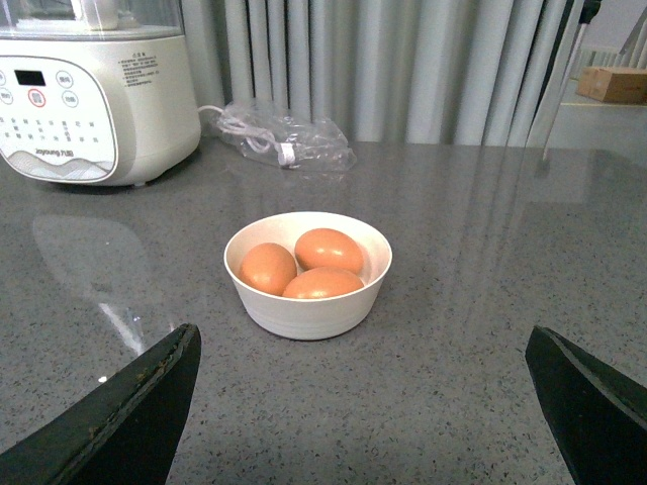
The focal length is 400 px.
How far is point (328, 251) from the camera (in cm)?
30.5
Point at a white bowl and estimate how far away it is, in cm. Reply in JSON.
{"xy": [295, 318], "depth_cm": 25.1}
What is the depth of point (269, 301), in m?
0.244
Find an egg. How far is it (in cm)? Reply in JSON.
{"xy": [325, 282], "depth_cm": 25.9}
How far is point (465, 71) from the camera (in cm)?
65.0
